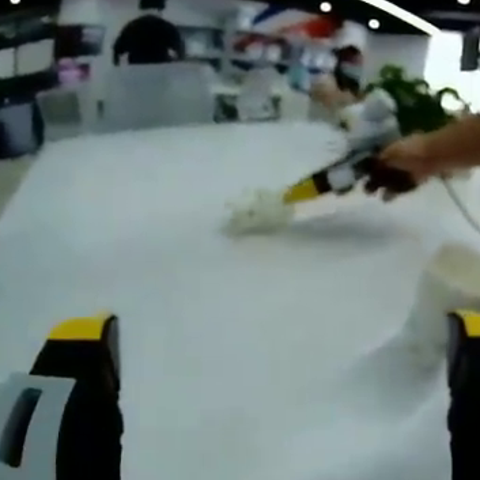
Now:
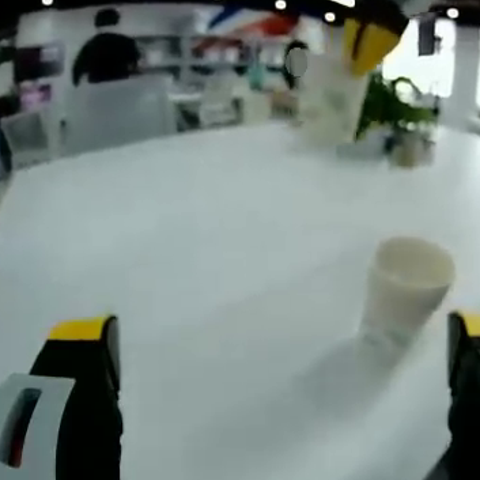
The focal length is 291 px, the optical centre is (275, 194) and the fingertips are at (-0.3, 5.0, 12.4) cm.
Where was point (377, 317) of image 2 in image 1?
[423, 322]
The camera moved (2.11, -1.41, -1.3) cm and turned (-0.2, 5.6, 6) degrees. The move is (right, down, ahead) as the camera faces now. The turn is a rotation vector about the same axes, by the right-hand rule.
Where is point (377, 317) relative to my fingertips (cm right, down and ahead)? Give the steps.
In image 1: (423, 322)
Lens distortion: too large to triangulate
Depth by eye: about 22.6 cm
Right of the camera: about 8.8 cm
Down from the camera: about 10.7 cm
Offset = (right, down, depth) - fingertips = (8.8, 10.7, 22.6) - (-0.3, 5.0, 12.4) = (9.1, 5.7, 10.2) cm
Between the fingers? no
